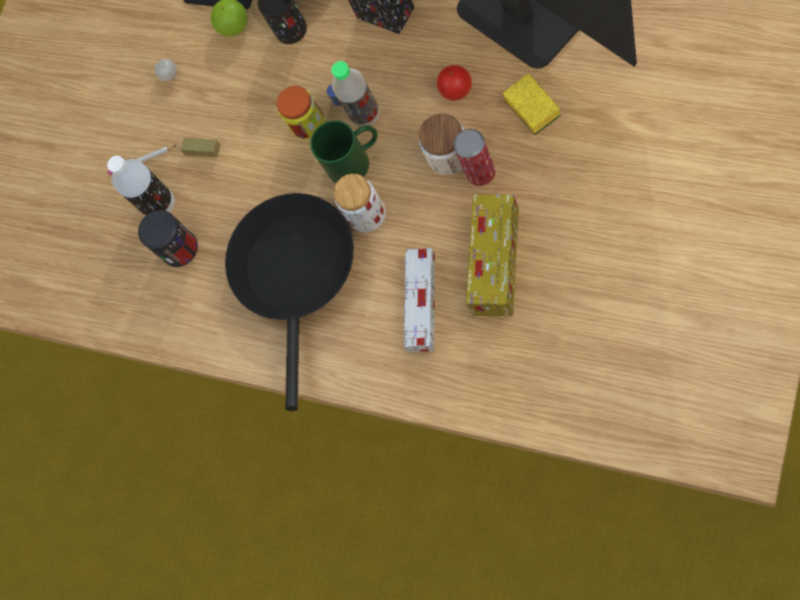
**i need the depth for the jar located at x=299, y=111**
about 7.4 feet

**What is the distance between the camera and the box located at x=492, y=255?**
about 6.9 feet

**The can located at x=474, y=157 is less than 3 feet from camera, true?**
nope

**What depth would a depth sensor at the camera report for the point at x=457, y=8?**
about 7.7 feet

**What distance is the point at x=464, y=139 from the camera at?**
about 6.9 feet

